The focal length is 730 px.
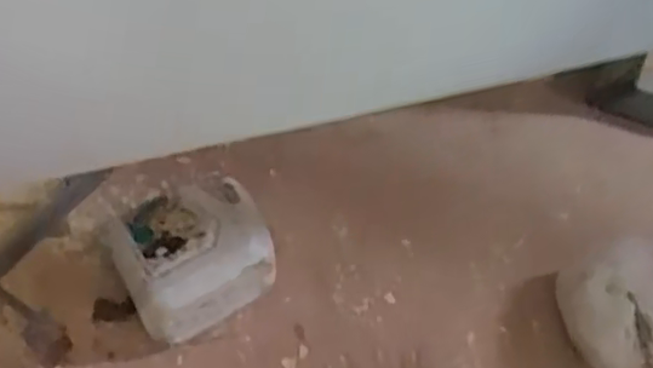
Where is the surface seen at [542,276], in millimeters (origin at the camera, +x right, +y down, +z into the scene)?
(248, 107, 843)

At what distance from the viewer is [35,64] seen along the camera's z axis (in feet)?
1.52

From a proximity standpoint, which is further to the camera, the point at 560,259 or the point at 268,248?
the point at 560,259

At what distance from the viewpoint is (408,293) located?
2.750ft

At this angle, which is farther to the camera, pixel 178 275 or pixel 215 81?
pixel 178 275

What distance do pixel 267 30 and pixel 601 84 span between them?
0.70 m

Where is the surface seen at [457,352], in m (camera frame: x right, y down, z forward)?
(0.139, 0.179, 0.779)

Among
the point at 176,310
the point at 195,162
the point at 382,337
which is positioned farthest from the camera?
the point at 195,162

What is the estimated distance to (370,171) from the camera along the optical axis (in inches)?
37.48

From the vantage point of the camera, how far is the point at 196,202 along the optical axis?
772 mm

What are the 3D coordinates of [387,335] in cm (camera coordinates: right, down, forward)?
(6.6, 16.6, 79.8)

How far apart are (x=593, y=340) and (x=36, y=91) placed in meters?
0.57

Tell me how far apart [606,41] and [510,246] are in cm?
32.3

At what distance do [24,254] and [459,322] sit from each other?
508mm

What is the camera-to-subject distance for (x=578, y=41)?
585 mm

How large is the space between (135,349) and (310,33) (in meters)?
0.46

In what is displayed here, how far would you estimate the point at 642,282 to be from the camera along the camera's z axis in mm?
763

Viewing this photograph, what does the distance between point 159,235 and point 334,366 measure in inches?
9.06

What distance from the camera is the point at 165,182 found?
0.94 metres

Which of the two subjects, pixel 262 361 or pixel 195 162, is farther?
pixel 195 162

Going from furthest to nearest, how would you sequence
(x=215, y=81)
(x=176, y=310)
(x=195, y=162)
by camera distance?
(x=195, y=162) → (x=176, y=310) → (x=215, y=81)

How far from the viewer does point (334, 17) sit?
44.7cm

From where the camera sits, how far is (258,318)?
800 mm
